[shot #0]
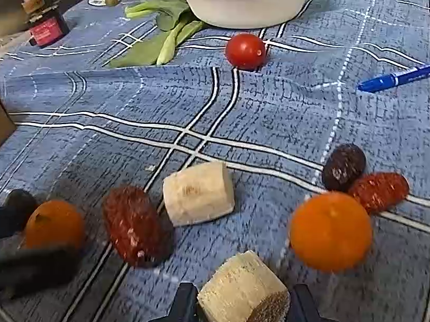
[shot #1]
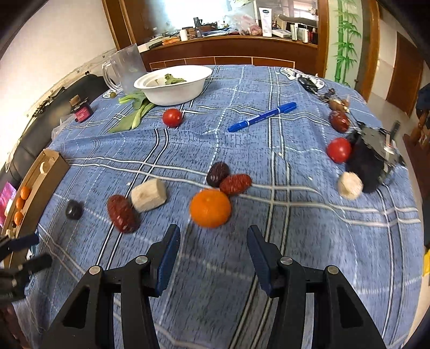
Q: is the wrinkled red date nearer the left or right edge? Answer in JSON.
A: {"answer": "left"}
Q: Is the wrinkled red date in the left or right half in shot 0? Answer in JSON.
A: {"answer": "left"}
